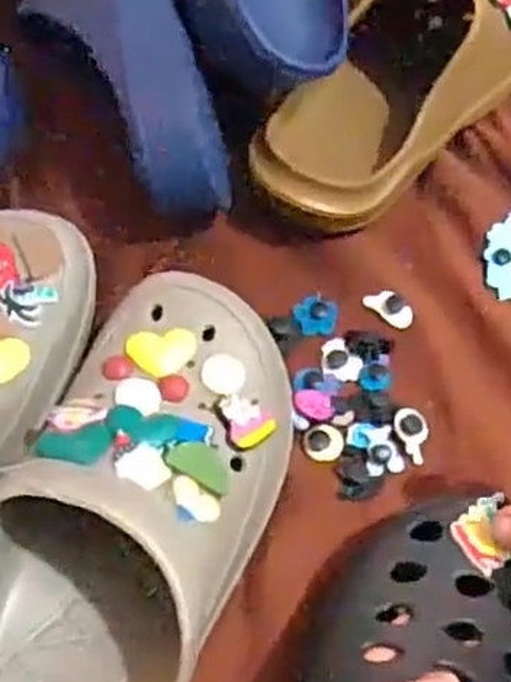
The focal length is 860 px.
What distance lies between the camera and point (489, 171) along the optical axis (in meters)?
0.571

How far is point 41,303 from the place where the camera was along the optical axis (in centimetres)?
43.4

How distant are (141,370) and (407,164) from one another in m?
0.222

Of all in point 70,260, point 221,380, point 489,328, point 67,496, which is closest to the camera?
point 67,496

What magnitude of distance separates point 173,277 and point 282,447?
10.3 cm

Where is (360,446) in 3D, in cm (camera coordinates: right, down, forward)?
(5.6, 5.7, 46.0)

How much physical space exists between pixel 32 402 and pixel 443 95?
0.993 ft

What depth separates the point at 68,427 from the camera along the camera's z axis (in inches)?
15.01

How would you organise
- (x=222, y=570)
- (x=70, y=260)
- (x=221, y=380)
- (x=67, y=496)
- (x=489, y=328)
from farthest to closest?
(x=489, y=328) > (x=70, y=260) > (x=221, y=380) > (x=222, y=570) > (x=67, y=496)

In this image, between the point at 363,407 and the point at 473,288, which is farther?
the point at 473,288

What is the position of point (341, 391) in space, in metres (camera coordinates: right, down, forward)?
(0.048, 0.028, 0.479)

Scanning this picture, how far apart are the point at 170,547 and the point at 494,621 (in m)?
0.145

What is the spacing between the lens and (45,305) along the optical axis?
17.13 inches

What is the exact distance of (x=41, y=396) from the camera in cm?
42.5

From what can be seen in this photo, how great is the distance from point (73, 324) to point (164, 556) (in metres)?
0.158

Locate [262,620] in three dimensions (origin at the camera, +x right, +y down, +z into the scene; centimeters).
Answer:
(0.3, 13.5, 41.4)

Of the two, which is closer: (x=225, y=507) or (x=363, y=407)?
(x=225, y=507)

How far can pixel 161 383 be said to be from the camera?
41.1 cm

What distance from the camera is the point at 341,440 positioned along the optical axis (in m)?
0.461

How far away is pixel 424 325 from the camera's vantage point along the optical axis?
503mm

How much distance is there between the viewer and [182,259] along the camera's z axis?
0.531 metres

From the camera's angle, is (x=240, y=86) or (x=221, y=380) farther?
(x=240, y=86)

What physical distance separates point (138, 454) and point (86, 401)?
0.042 metres
